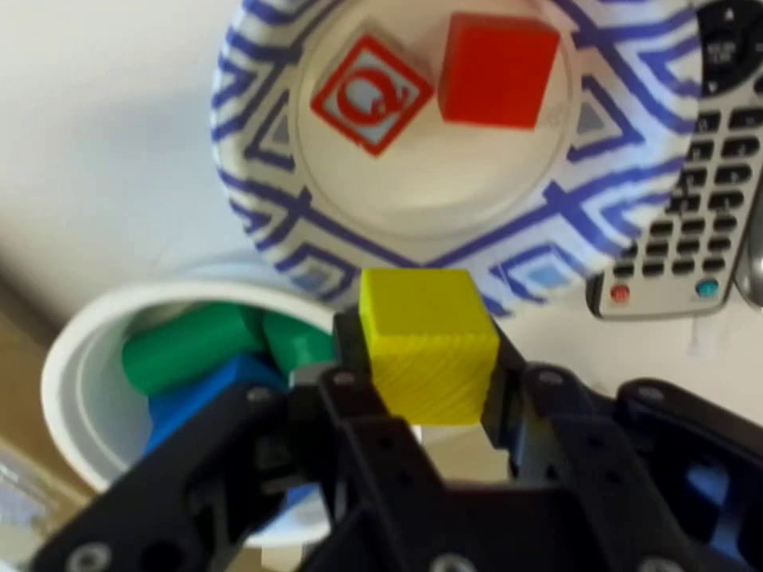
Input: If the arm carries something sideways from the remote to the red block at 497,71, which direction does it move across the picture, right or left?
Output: left
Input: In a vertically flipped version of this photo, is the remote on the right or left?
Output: right
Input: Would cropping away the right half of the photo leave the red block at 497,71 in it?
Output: no
